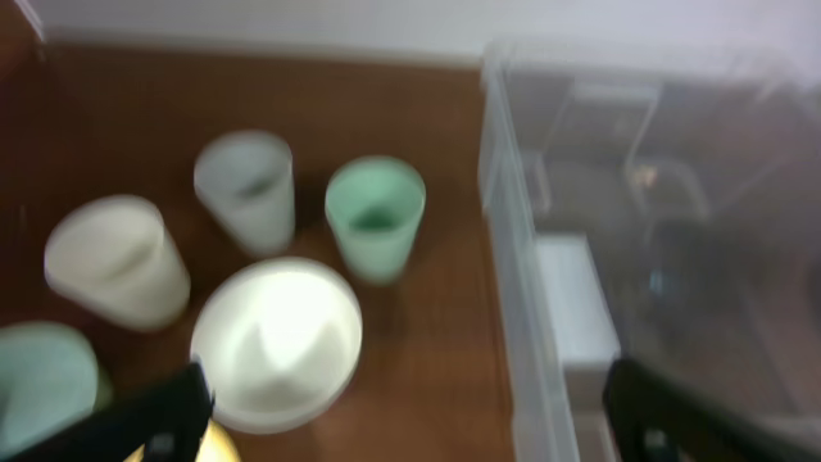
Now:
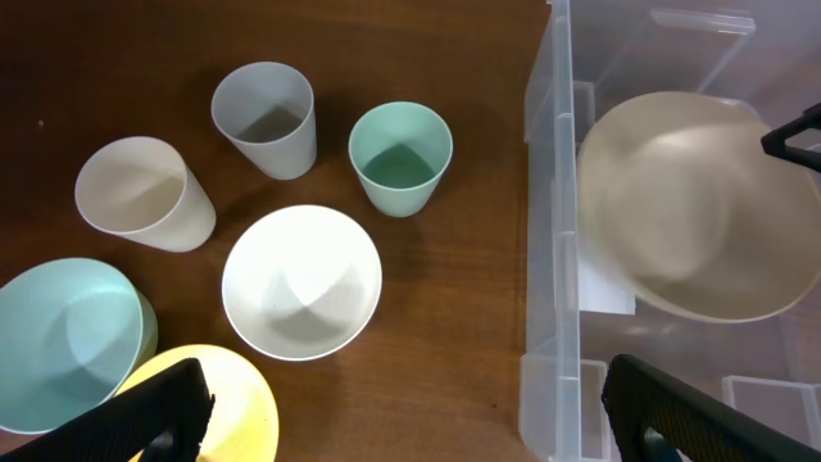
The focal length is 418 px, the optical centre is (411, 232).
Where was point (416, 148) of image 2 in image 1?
[390, 207]
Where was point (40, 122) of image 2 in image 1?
[22, 207]
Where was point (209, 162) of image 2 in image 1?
[188, 239]
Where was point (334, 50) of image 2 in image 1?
[312, 140]
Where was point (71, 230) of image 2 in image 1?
[31, 312]
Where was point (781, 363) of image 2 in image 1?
[796, 403]
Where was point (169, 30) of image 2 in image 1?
[160, 130]
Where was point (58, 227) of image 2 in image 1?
[17, 311]
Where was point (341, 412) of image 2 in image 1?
out of view
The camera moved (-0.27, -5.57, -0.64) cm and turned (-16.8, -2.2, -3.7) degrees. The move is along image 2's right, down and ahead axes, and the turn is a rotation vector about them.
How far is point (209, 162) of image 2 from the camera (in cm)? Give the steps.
In image 1: (188, 239)
Lens distortion: small
With the camera's turn undone = (188, 239) rotated by (16.8, 2.2, 3.7) degrees = (203, 100)
Parallax in y = 100 - 162 = -62 px
Pixels from centre = 100 - 232 = -132 px
Depth = (focal length * move down - pixels from centre * move ahead) / parallax = (418 * (-5.57) - (-132) * (-0.64)) / (-62) = (-2328.26 - 84.48) / (-62) = -2412.74 / (-62) = 38.9 cm
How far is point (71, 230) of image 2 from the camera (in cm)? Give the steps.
In image 1: (31, 312)
Lens distortion: small
With the camera's turn undone = (31, 312) rotated by (16.8, 2.2, 3.7) degrees = (60, 165)
Parallax in y = 165 - 230 = -65 px
Pixels from centre = 165 - 232 = -67 px
Depth = (focal length * move down - pixels from centre * move ahead) / parallax = (418 * (-5.57) - (-67) * (-0.64)) / (-65) = (-2328.26 - 42.88) / (-65) = -2371.14 / (-65) = 36.5 cm
